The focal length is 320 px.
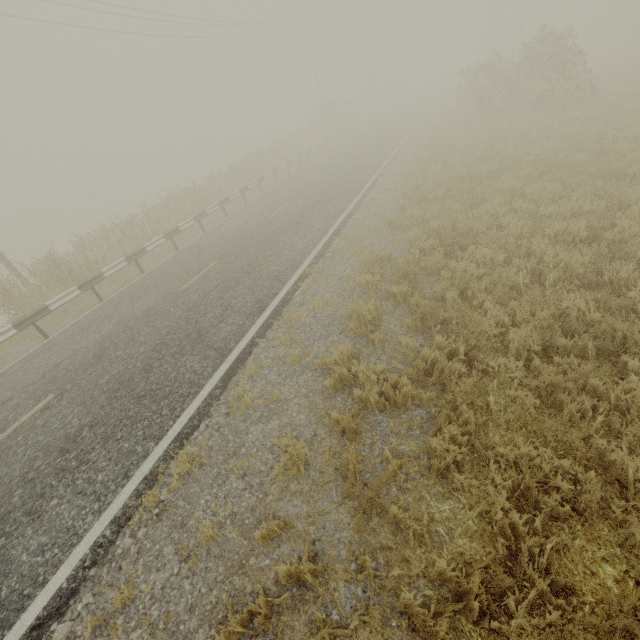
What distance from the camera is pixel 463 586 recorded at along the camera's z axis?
8.96 feet

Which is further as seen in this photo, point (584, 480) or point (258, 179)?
point (258, 179)

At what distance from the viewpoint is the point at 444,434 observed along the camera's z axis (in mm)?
3691

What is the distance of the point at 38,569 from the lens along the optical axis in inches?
147

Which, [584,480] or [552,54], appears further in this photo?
[552,54]

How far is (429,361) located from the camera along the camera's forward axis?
4668mm

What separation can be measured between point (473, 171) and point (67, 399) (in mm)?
12660

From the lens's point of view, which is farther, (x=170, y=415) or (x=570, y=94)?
(x=570, y=94)

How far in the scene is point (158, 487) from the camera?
170 inches

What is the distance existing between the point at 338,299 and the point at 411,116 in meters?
31.2

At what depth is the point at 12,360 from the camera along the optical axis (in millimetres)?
9406

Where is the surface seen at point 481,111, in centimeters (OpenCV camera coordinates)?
(998, -1289, 1978)

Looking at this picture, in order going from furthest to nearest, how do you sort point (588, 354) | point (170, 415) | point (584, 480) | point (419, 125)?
point (419, 125) → point (170, 415) → point (588, 354) → point (584, 480)

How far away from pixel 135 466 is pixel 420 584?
3970mm

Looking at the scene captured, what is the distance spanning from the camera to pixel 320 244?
9.83 m

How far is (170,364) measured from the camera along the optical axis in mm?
6457

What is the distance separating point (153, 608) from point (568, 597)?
3.83 m

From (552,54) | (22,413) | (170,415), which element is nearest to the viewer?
(170,415)

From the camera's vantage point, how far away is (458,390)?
4062mm

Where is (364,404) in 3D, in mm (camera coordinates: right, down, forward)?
(639, 1213, 4594)

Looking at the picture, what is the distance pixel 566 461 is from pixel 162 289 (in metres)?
10.4

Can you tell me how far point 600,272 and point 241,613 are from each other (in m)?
7.07
